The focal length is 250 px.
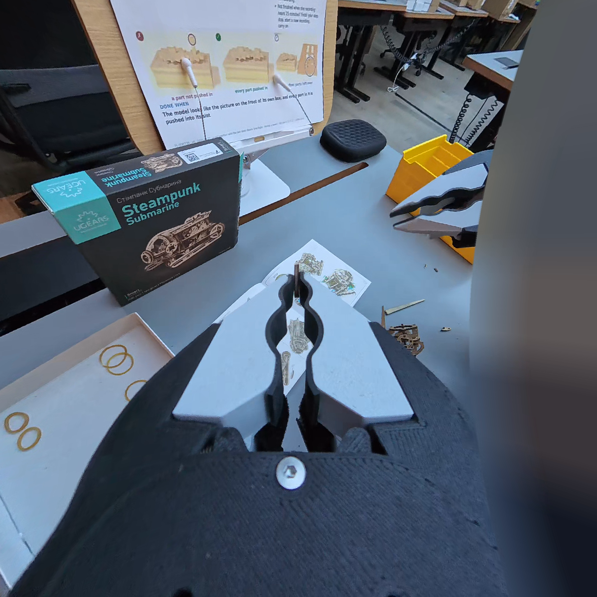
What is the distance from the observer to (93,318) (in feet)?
1.073

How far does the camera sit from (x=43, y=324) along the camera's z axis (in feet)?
1.018

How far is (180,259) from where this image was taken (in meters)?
0.356

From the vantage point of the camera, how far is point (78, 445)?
0.855ft

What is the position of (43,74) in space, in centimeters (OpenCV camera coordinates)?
(-78.3, -68.6, 76.7)

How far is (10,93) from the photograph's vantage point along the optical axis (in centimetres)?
74.5

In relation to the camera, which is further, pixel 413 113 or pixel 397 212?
pixel 413 113

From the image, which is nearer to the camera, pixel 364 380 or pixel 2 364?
pixel 364 380

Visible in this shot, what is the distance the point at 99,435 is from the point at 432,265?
0.602 meters

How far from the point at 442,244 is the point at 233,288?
1.576 ft

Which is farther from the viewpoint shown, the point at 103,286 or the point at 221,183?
the point at 103,286

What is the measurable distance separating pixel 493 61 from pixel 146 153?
1.988 m

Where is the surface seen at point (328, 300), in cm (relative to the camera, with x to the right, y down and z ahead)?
(1.3, 0.1, 10.9)

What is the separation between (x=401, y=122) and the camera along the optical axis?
2812mm

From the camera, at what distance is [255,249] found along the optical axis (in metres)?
0.445

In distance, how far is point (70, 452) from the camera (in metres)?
0.256

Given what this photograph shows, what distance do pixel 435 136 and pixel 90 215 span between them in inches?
141.90
